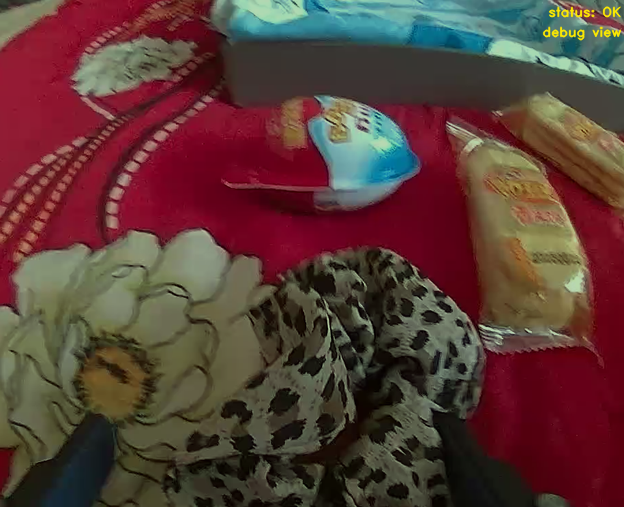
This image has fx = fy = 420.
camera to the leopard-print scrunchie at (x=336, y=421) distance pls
The depth is 8.0 cm.
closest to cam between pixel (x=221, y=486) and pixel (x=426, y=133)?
Closer: pixel (x=221, y=486)
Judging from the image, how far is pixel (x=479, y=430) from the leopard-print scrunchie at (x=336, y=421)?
They're about 6.0 cm apart.
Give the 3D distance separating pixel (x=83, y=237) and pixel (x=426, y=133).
17.4 cm or so.
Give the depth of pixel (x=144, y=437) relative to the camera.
I'd estimate 11.0 cm.
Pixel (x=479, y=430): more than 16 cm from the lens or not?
no
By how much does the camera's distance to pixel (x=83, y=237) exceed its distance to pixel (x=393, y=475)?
Around 7.6 cm, I think.
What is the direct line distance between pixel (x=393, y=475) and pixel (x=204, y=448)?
Somewhere around 3.9 cm.
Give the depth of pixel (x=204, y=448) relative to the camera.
Depth: 7.6 cm.
